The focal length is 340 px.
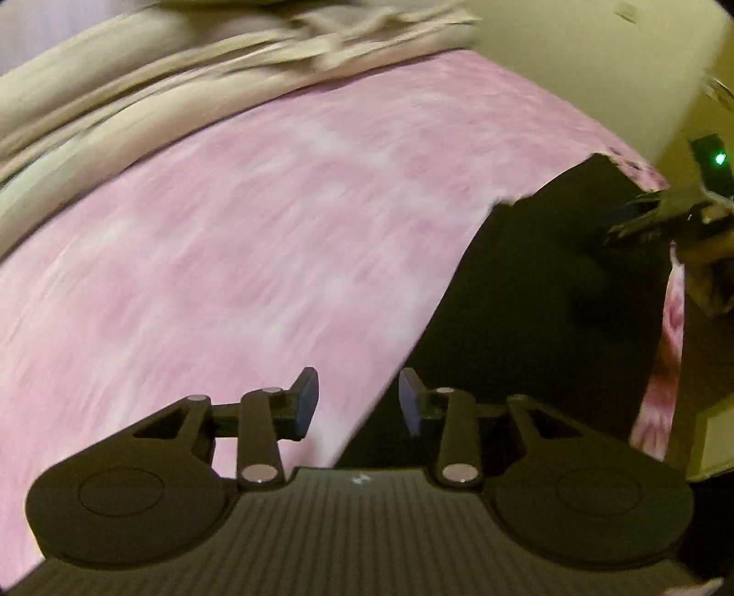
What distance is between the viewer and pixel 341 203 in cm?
39.7

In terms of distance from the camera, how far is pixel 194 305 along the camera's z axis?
0.30 meters

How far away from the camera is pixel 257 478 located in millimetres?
59

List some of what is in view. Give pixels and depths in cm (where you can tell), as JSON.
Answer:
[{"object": "small green light", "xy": [720, 159]}, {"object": "bedding", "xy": [138, 101]}, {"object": "pink bedspread", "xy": [230, 252], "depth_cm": 33.5}, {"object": "black garment", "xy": [542, 284], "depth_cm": 34.9}]

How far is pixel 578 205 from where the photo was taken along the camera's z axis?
1.421ft

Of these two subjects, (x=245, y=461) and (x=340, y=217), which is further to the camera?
(x=340, y=217)

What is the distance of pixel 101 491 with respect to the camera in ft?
0.14

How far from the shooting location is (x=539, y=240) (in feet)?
1.27

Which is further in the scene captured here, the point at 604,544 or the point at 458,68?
the point at 458,68

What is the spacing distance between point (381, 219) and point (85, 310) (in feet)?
1.14

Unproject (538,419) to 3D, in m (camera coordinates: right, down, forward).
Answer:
(0.049, 0.034, 0.083)

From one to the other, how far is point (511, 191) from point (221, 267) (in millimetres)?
412

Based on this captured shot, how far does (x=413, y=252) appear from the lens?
0.37 m

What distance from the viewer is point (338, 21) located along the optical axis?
51.3 centimetres

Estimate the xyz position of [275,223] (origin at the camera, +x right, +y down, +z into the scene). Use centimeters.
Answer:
(-9.6, -8.1, 36.5)

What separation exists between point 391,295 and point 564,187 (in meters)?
0.36

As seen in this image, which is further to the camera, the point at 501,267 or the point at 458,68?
the point at 458,68

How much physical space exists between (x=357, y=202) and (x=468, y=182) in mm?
175
